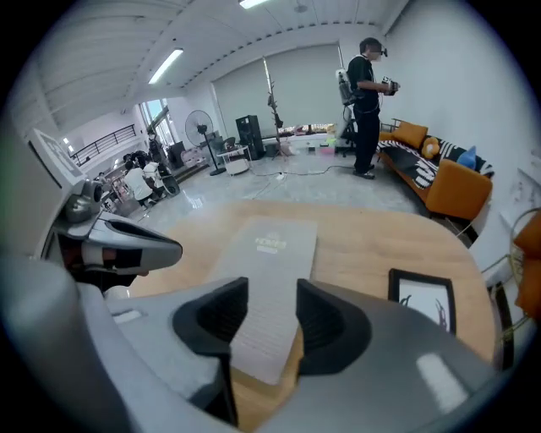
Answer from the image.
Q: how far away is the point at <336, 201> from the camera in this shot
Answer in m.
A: Approximately 1.158 meters.
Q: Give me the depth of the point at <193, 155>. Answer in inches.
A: Around 146.2 inches.
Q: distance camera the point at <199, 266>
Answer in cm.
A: Close to 28.2 centimeters.
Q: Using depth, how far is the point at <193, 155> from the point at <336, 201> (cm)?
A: Around 458.3 centimeters, point to point.
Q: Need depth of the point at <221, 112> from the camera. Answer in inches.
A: It's roughly 129.3 inches from the lens.
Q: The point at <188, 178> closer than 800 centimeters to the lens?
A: yes
